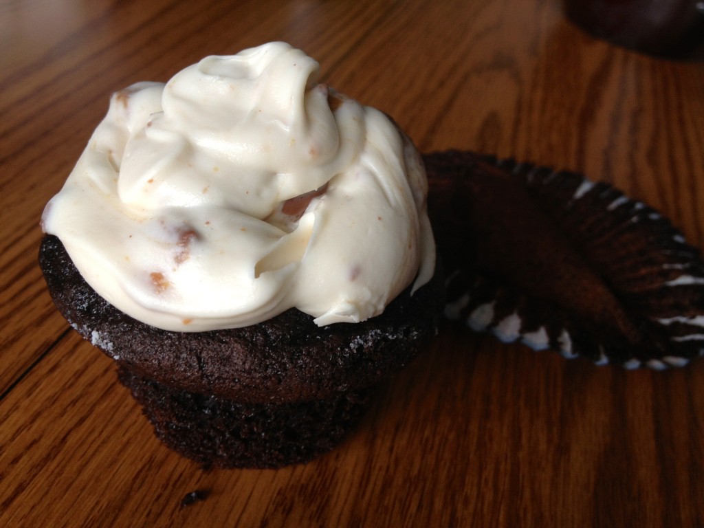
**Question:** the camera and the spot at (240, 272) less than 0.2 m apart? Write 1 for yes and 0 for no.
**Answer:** 1

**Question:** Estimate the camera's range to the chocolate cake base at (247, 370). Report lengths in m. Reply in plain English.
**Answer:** Depth: 0.178 m.

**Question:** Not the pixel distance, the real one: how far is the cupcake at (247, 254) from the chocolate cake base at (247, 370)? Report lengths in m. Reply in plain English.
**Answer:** 0.023 m

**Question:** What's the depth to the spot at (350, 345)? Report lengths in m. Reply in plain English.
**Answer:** Its depth is about 0.183 m.

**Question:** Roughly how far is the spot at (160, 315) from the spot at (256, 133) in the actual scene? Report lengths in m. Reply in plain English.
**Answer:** ~0.037 m

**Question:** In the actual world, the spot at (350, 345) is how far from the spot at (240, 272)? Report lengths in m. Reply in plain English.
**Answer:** That's roughly 0.027 m.

